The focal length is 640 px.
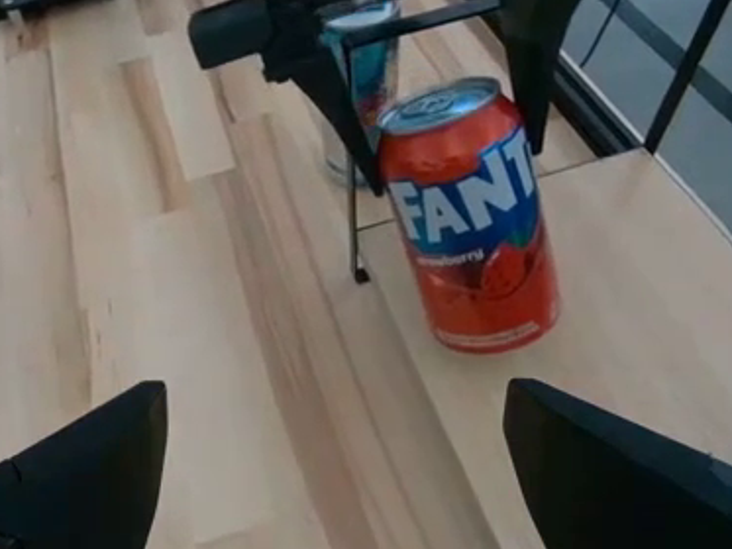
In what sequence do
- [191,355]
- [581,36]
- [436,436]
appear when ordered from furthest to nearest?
[581,36]
[191,355]
[436,436]

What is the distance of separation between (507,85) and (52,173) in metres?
0.379

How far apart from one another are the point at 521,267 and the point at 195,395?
20.6 cm

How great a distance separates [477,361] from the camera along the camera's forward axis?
0.343 meters

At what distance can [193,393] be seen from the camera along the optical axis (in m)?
0.379

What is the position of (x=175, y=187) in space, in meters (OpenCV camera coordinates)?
(-0.148, -0.068, 0.478)

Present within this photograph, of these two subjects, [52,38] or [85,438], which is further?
[52,38]

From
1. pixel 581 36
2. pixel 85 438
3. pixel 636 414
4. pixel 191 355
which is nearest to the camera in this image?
pixel 85 438

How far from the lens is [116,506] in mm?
77

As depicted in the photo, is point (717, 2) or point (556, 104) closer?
point (717, 2)

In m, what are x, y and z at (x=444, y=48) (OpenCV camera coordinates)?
(0.066, -0.197, 0.568)

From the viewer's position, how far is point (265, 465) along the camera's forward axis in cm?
35.3

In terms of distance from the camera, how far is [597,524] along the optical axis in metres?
0.084

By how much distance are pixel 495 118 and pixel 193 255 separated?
250 millimetres

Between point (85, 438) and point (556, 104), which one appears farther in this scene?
point (556, 104)

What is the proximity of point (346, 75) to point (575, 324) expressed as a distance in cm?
18.2

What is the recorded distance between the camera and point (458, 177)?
27.0 cm

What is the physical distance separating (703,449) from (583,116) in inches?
10.50

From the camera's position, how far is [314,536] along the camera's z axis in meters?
0.332

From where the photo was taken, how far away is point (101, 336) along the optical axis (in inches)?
15.82

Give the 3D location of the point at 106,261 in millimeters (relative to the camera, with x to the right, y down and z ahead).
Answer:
(-187, -9, 437)

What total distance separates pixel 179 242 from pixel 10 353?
138mm

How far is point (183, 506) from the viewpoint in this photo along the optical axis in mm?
339
